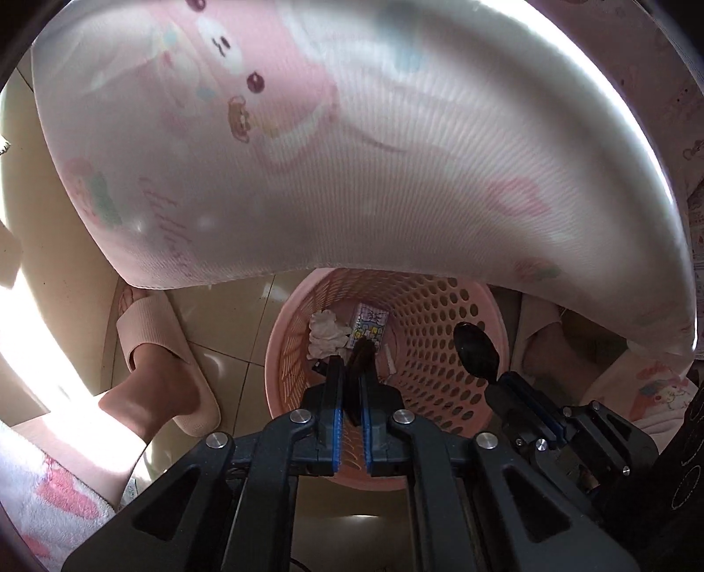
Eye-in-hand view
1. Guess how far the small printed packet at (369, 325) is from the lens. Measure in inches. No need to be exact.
17 inches.
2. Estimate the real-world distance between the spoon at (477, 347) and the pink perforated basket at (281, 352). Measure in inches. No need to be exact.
6 inches.
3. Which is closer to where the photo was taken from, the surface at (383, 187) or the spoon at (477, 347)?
The surface at (383, 187).
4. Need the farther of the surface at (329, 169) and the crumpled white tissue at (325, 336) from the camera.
The crumpled white tissue at (325, 336).
